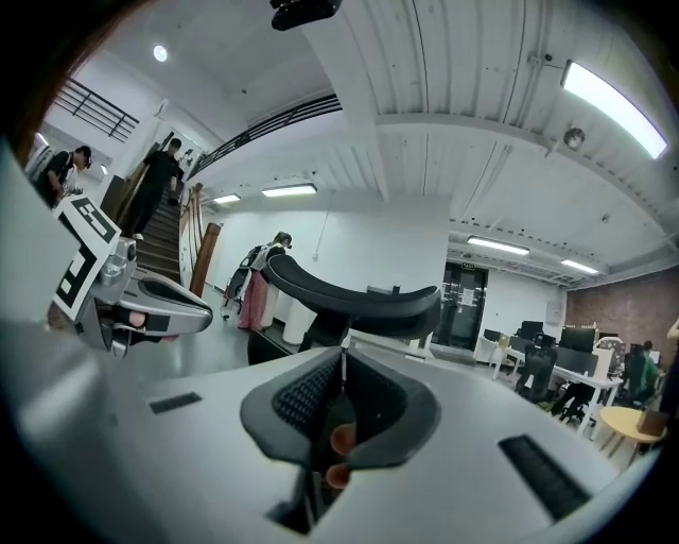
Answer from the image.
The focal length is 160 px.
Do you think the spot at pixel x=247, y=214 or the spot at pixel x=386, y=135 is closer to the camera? The spot at pixel x=386, y=135.
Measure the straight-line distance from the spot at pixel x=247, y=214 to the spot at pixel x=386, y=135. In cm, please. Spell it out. Three hundred sixty centimetres.
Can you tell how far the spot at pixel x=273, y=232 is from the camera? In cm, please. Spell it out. Three hundred eight centimetres.
